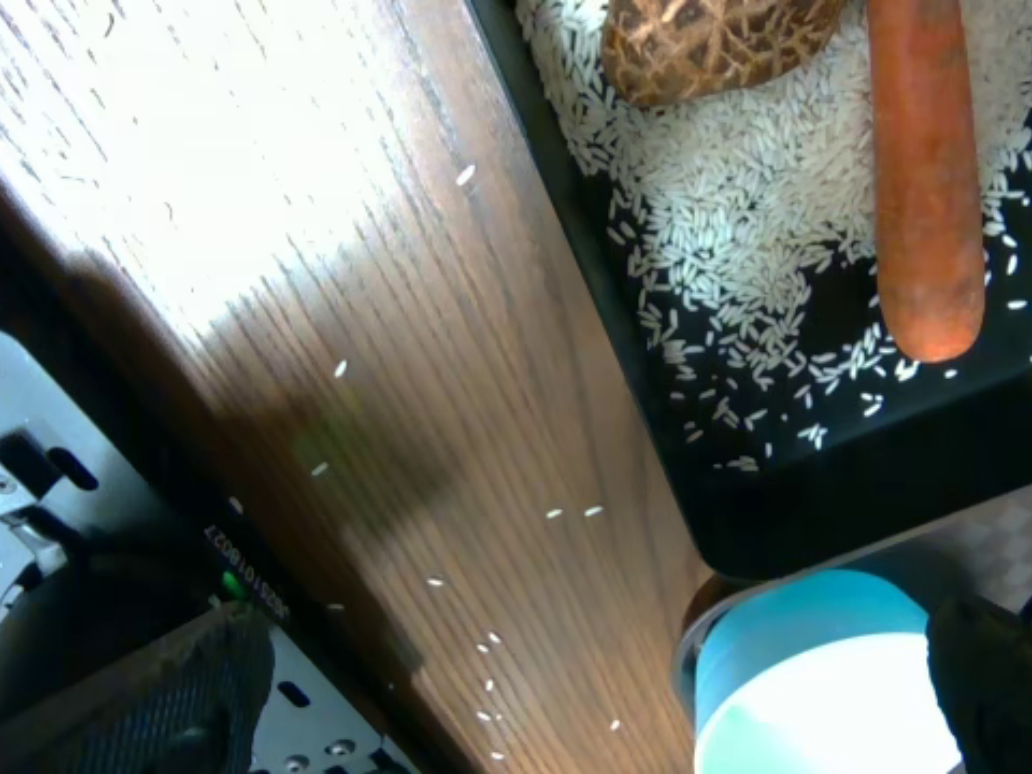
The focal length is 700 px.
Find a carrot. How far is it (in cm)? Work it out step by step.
Position in the image: (923, 99)
Edge pixels: (876, 181), (977, 177)
Apparent size = sqrt((977 - 876)^2 + (181 - 177)^2) = 101 px
Physical size: about 2.5 cm
Depth = focal length * physical size / apparent size = 700 * 2.5 / 101 = 17.3 cm
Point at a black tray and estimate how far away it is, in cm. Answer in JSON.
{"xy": [985, 431], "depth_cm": 24.2}
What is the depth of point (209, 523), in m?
0.215
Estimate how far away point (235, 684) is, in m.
0.086
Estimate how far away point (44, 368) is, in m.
0.174
